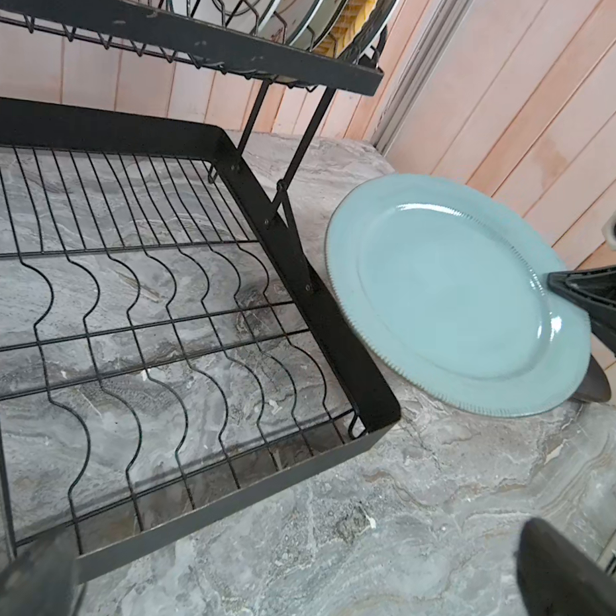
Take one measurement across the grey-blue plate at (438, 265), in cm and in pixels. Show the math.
Actual size ≈ 21.5 cm
Opposite edges: (335, 210), (581, 378)
Size in pixels = √((581 - 335)² + (378 - 210)²) = 298 px
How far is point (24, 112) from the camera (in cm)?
43.9
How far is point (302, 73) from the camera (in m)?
0.31
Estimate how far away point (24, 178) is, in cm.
46.2
